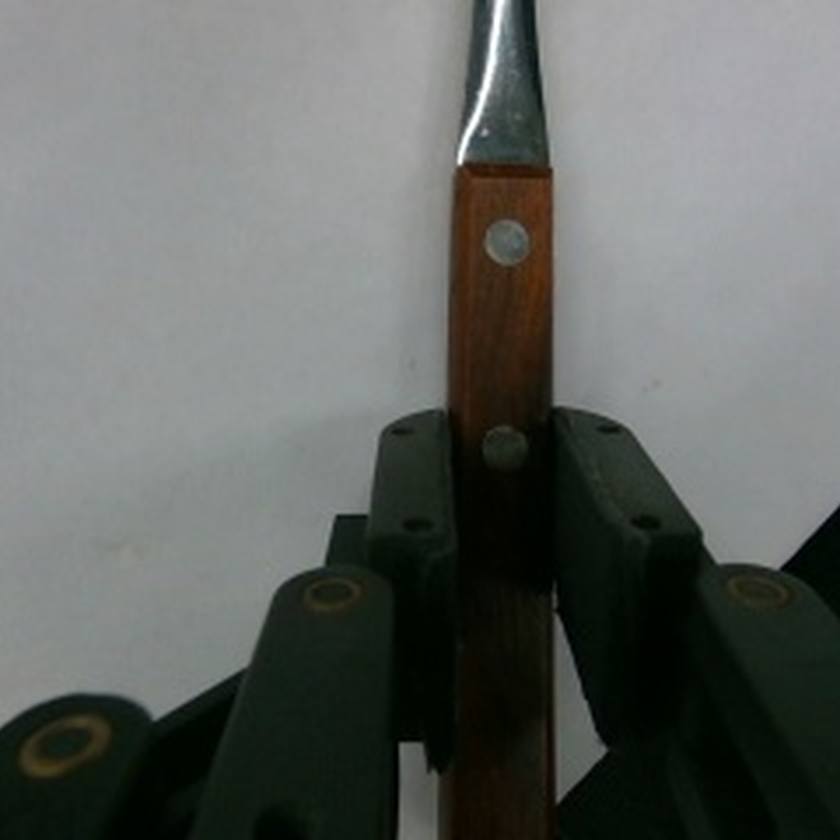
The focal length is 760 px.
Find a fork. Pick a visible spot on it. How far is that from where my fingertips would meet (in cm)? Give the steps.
Where the fingertips would meet: pixel (502, 471), depth ~ 11.4 cm
Fork: pixel (502, 316), depth ~ 9.0 cm
Forward = object depth - fingertip depth = 9.0 - 11.4 = -2.4 cm
Right of the fingertips ~ -0.2 cm
Down from the fingertips ~ -2.0 cm
Straight-line distance = sqrt(forward**2 + right**2 + down**2) = sqrt((-2.4)**2 + (-0.2)**2 + (-2.0)**2) = 3.1 cm
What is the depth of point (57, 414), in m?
0.106
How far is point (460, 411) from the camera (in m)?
0.091
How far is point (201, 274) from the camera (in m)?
0.107
